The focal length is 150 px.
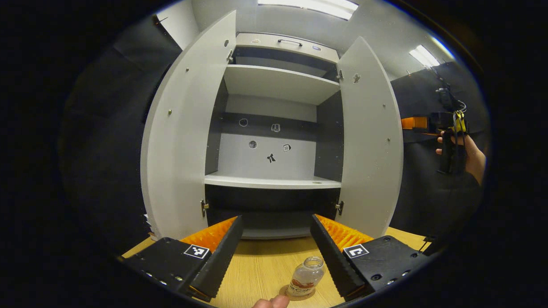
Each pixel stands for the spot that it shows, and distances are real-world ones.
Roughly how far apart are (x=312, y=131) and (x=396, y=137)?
49.0cm

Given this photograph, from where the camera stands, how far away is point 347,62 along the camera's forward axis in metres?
0.42

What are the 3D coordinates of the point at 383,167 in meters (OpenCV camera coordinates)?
(0.280, 0.039, 0.290)

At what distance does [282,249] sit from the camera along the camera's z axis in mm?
466

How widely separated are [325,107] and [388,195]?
0.55 metres

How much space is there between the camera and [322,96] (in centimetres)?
62.2

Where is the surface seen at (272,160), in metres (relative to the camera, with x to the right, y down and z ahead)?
(-0.009, 0.037, 0.688)

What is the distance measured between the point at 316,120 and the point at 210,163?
572mm

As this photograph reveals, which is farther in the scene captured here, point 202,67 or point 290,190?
point 290,190

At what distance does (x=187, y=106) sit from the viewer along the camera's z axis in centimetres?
21.8

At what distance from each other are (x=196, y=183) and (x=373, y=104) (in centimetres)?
53.8

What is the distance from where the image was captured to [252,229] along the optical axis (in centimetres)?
43.8

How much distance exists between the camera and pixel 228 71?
0.43m

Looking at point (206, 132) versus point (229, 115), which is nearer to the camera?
point (206, 132)

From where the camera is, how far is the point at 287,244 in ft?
1.66

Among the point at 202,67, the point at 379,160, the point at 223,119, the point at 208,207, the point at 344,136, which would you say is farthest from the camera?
the point at 223,119

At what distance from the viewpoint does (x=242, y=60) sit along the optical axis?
0.54 meters

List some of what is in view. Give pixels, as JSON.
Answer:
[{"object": "worktop", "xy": [260, 268]}]
